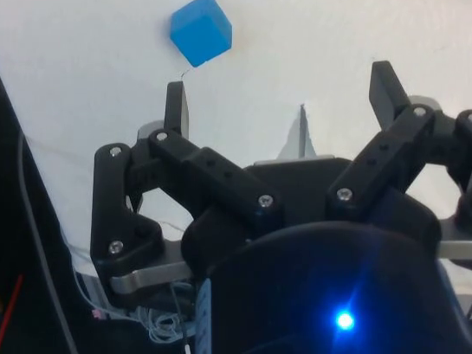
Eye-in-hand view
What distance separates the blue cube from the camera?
55.0 cm
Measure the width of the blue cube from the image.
6.5 cm
